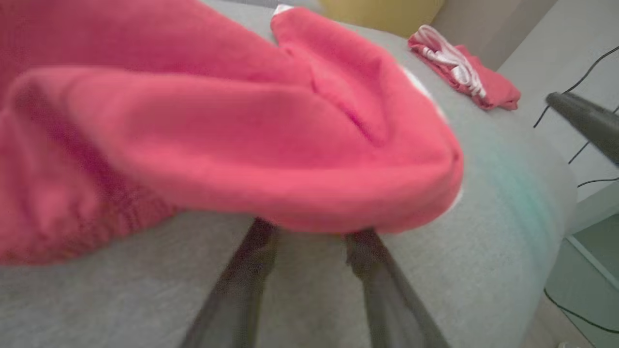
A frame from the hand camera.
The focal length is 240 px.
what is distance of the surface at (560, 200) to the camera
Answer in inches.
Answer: around 11.2in
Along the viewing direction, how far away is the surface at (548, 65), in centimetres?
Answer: around 70.4cm
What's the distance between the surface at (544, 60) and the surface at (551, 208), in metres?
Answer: around 0.775m
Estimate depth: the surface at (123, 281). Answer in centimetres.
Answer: around 8.1cm
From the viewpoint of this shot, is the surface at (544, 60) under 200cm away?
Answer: yes
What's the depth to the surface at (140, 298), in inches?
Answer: around 3.2in
